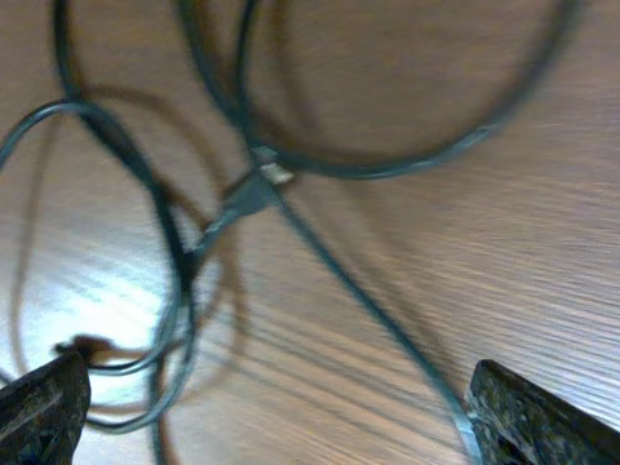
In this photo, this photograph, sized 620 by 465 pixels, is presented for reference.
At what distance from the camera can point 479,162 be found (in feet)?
0.48

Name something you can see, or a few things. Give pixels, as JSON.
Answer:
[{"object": "cables", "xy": [249, 194]}]

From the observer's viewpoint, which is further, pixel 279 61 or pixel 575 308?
pixel 279 61

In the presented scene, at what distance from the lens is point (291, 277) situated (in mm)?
179

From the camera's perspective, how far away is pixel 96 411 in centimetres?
23.7

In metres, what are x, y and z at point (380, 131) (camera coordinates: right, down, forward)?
(0.026, -0.038, 0.157)

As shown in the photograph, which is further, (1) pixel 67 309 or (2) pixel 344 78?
(1) pixel 67 309

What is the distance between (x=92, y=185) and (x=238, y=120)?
0.312 ft

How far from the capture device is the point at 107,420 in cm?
23.4

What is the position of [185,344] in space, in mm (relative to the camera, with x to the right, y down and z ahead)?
(-62, 55, 205)

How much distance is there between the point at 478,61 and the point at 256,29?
0.09 m

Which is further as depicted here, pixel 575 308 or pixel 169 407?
pixel 169 407

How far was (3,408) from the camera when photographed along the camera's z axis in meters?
0.06

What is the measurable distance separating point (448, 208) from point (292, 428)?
11.8 cm

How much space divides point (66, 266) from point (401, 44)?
20.7cm

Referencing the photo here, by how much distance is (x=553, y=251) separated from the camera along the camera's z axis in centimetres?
14.2

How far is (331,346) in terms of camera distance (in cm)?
17.6

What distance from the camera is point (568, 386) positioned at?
14.6cm
